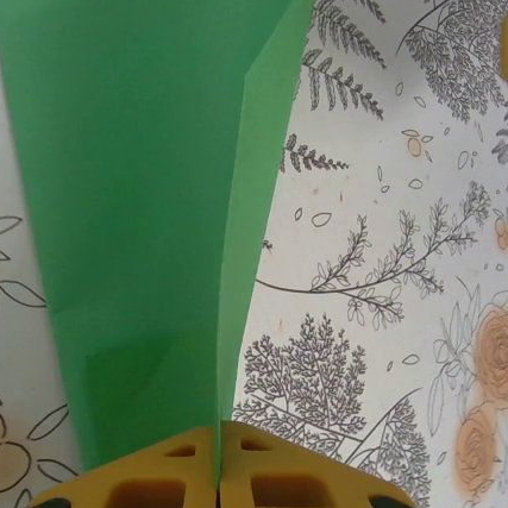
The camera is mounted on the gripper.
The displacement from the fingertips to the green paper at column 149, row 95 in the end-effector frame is 17 millimeters to the left, 62 millimeters up and 48 millimeters forward.
